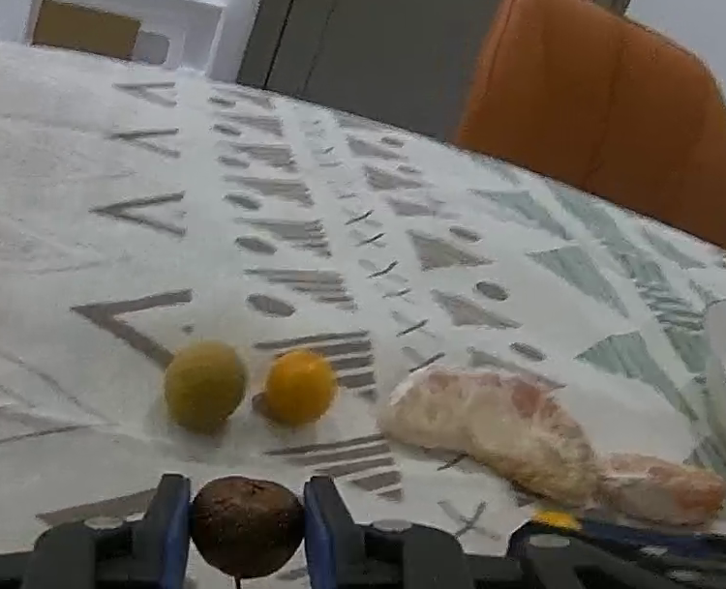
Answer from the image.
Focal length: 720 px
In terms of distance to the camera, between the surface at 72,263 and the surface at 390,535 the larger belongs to the surface at 72,263.
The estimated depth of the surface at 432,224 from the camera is 39 cm.
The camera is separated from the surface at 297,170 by 41 cm.
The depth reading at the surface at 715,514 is 27 cm.
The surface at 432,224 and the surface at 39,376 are 24 cm apart.
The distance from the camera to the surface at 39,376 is 20 cm.
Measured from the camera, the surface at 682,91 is 86 cm away.
